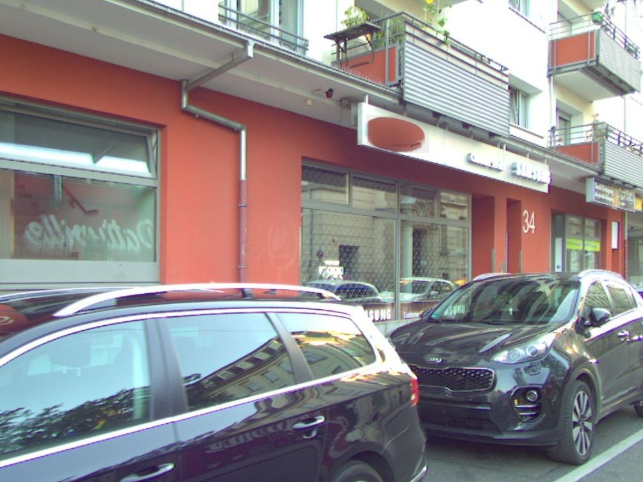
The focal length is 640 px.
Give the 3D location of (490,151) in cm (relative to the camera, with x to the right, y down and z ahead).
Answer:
(315, -164, 1311)

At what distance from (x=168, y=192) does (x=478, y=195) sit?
10.2 m

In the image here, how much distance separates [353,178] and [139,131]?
182 inches

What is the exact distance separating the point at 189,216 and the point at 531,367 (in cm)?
478

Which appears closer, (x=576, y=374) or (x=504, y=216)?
(x=576, y=374)

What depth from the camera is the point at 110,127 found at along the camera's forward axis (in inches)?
308

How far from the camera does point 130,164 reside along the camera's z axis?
26.8 ft

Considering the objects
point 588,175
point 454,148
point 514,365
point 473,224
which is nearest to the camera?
point 514,365

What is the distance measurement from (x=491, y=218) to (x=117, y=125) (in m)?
10.8

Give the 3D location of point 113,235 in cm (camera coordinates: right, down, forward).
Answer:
(-302, -8, 888)

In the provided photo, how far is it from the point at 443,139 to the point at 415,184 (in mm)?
4466

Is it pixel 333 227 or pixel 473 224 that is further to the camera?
pixel 333 227

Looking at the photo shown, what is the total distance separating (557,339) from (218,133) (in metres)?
5.20

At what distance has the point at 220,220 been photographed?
8.99 metres

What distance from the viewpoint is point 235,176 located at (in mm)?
9216

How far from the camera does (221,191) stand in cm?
899

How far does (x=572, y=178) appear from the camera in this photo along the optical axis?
62.6 ft

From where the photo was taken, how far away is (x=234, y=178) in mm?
9200

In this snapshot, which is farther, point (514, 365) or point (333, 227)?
point (333, 227)

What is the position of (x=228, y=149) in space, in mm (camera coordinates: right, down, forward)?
(-1356, -1271, 9134)

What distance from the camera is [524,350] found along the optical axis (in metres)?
5.66

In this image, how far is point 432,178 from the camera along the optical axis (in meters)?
13.8

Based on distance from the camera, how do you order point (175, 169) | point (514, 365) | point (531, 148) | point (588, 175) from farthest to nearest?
point (588, 175), point (531, 148), point (175, 169), point (514, 365)
